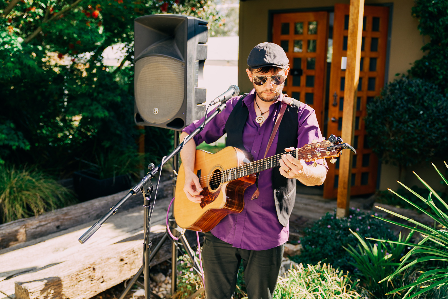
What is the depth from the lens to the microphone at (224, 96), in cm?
180.7
